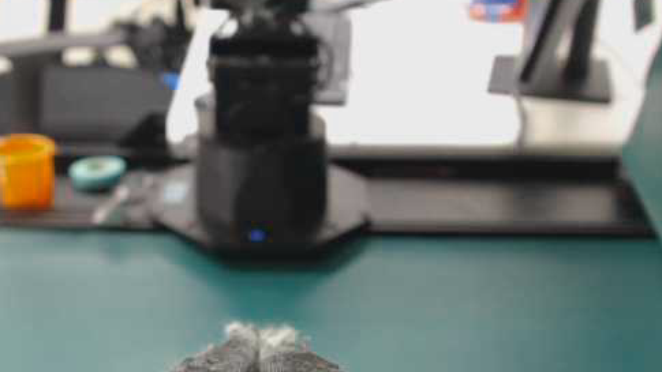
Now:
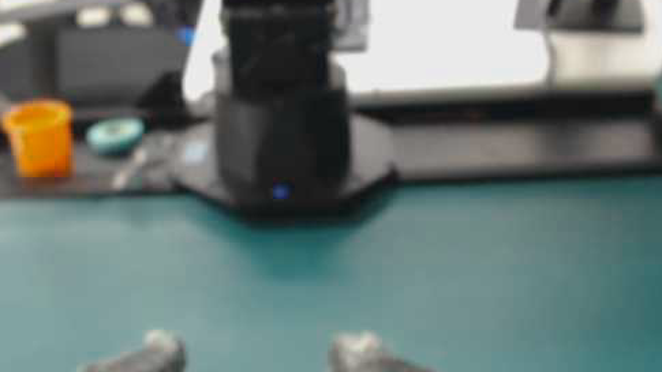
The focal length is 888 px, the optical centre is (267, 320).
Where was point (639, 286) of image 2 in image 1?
[597, 344]
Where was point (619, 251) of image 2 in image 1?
[579, 309]
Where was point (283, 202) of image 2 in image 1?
[259, 245]
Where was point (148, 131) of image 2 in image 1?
[129, 170]
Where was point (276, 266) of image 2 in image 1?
[249, 307]
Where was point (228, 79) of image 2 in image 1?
[212, 124]
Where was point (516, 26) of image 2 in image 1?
[490, 90]
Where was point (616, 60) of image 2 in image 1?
[584, 128]
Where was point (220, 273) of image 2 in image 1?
[194, 311]
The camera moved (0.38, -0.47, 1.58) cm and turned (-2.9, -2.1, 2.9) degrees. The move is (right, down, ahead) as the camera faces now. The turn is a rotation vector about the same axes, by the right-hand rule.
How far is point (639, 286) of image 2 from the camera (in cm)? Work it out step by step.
Same point in image 1: (597, 344)
Lens distortion: small
Without the rotation = (597, 344) rotated by (2.9, 2.1, -2.9) degrees = (634, 281)
Shift in x = 634 − 639 = -5 px, too small to triangulate
Depth ≈ 66.6 cm
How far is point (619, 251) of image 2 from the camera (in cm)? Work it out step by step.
Same point in image 1: (579, 309)
Lens distortion: small
Without the rotation = (579, 309) rotated by (2.9, 2.1, -2.9) degrees = (615, 247)
Shift in x = 615 − 619 = -4 px, too small to triangulate
Depth ≈ 70.9 cm
